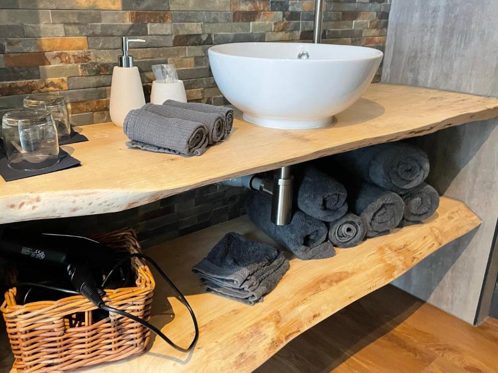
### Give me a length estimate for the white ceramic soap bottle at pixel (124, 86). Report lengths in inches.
My estimate is 7.0in.

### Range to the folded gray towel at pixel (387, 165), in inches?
57.8in from the camera.

